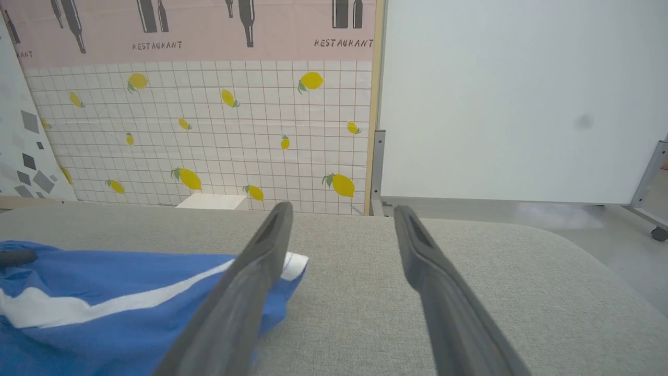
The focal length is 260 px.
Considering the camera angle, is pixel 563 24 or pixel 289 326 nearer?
pixel 289 326

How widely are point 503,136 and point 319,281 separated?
3.256ft

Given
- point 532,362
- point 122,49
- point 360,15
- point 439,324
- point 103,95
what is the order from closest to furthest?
1. point 439,324
2. point 532,362
3. point 360,15
4. point 122,49
5. point 103,95

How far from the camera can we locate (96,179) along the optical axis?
1.025 m

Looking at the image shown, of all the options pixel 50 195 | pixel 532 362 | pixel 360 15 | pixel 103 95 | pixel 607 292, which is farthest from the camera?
pixel 50 195

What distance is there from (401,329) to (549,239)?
12.66 inches

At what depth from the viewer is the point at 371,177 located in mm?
947

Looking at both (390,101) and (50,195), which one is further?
(50,195)

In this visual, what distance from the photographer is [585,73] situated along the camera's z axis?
854 mm

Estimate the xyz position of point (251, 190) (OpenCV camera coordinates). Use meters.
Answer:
(-0.314, 0.013, 0.978)

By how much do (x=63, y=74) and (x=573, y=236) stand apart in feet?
6.371

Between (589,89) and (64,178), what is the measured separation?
2.073 m

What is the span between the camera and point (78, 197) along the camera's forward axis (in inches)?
42.42

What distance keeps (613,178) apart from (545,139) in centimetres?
35.3

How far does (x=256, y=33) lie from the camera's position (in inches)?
29.83

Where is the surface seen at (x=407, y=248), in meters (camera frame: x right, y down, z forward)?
(0.025, 0.021, 0.086)

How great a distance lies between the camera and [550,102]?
35.54 inches

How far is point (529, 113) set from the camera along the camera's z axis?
925 mm

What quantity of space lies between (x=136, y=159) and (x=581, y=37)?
163.5 cm

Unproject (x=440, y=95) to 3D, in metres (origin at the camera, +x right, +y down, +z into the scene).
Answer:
(0.386, -0.331, 0.931)

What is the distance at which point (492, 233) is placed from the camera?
397mm

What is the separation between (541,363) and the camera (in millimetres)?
207

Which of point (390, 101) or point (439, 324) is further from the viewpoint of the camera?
point (390, 101)
